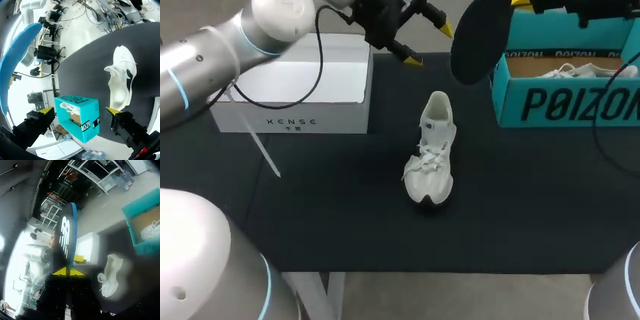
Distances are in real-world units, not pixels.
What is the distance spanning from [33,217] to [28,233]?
1.419m

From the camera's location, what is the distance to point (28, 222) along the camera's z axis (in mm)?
4093

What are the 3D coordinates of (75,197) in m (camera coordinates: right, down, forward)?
(-0.230, -3.009, 4.477)

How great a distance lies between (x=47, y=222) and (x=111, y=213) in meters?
4.402

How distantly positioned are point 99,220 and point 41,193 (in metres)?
3.630

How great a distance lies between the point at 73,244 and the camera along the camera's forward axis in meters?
0.099

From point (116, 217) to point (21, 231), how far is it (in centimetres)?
515.9

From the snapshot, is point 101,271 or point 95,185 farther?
point 95,185

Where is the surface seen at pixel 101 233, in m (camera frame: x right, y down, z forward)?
(0.215, -0.063, 0.700)

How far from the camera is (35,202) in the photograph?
3.451 metres

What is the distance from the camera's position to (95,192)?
9.926 ft

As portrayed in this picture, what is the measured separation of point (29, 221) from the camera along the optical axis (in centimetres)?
413.9

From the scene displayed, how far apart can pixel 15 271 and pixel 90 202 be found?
5541mm

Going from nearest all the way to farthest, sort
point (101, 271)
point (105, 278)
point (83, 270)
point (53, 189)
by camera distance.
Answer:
point (105, 278)
point (101, 271)
point (83, 270)
point (53, 189)

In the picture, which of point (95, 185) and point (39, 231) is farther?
point (39, 231)

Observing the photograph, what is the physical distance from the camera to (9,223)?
7.857ft

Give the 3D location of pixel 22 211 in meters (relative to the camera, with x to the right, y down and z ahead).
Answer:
(-3.336, -1.772, 3.013)

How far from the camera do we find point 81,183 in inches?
135.10

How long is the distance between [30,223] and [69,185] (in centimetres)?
381.8

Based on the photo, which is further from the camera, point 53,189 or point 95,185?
point 53,189

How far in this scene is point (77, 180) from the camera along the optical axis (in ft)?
10.767

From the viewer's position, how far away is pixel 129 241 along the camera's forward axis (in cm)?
42.6

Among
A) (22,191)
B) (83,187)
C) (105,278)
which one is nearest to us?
(105,278)
